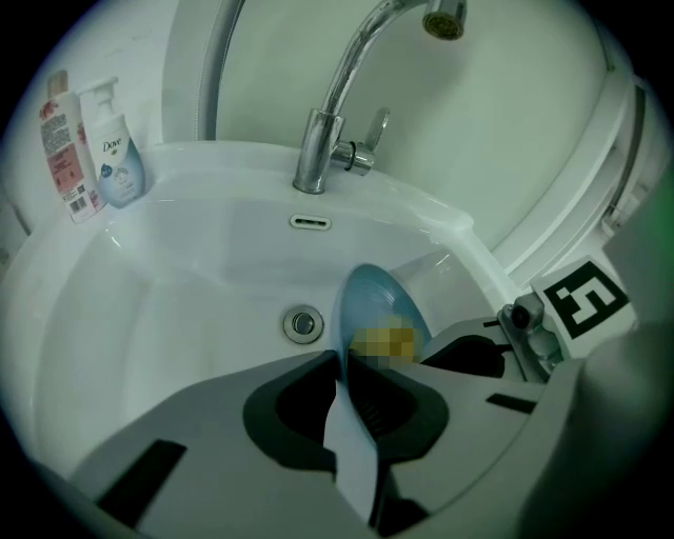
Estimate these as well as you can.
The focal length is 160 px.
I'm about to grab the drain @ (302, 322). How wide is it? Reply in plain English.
Around 6.1 cm across.
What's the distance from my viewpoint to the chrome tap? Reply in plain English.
Somewhere near 16.8 cm.
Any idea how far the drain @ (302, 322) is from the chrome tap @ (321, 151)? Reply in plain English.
It's about 24.2 cm.
